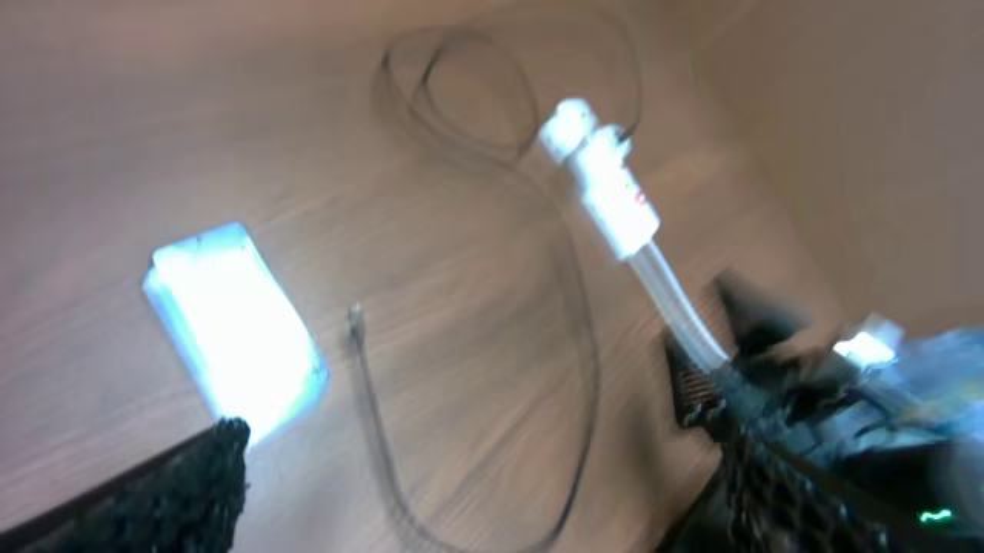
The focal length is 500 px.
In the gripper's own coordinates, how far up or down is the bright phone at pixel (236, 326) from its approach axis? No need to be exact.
14cm down
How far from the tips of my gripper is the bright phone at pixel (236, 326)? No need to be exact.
36cm
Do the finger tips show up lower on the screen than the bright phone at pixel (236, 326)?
yes
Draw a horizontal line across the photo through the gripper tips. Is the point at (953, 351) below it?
no
